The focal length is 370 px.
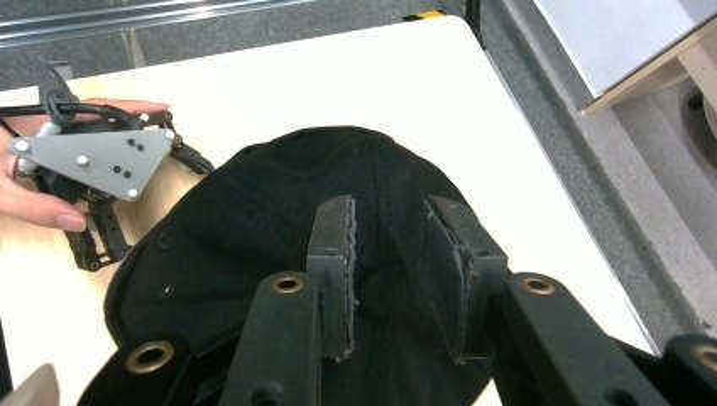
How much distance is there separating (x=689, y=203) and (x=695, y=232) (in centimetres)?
11.0

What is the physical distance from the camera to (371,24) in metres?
1.339

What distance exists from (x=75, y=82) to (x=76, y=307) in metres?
0.234

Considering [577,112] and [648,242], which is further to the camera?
[577,112]

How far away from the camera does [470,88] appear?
1.647 feet

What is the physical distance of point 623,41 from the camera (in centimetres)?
116.6

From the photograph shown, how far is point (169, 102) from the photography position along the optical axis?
1.301 feet

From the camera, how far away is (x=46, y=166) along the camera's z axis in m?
0.213

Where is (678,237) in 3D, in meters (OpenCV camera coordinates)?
(1.130, 0.124, 1.284)

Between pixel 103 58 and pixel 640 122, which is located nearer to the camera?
pixel 103 58

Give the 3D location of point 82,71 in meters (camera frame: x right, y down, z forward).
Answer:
(-0.786, -0.372, 1.039)

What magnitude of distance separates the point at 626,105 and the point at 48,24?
1973 mm

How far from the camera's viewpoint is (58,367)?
0.984ft

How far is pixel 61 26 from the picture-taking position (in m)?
1.043

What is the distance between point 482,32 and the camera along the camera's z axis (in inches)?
54.88

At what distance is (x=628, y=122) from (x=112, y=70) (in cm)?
179.4

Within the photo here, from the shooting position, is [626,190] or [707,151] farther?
[707,151]

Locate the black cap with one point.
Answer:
(279, 220)
